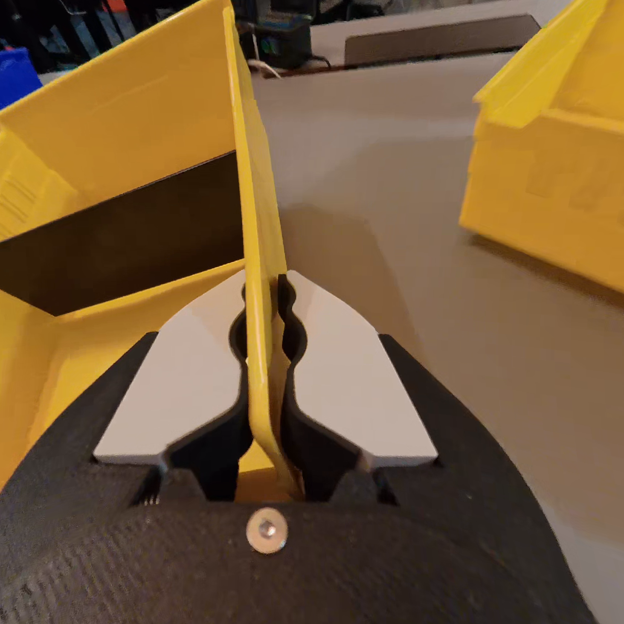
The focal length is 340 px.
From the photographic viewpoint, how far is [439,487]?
64mm

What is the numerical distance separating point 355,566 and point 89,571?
0.036 m

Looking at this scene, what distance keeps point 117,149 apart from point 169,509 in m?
0.317

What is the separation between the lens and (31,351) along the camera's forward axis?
22.5 cm

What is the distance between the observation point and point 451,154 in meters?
0.356

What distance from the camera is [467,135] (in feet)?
1.217

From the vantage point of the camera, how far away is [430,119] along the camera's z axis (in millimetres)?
392

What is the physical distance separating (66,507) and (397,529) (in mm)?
53

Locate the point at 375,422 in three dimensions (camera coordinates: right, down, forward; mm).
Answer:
(12, 22, 73)

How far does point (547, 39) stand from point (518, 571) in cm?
30.2

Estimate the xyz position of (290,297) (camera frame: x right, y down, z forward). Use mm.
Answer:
(-9, -5, 117)

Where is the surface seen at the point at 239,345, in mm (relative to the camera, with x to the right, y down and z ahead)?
(-23, 10, 100)

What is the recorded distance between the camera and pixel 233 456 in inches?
3.03

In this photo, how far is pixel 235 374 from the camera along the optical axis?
3.15 inches

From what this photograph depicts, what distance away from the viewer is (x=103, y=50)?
1743mm

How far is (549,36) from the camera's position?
23.3 centimetres
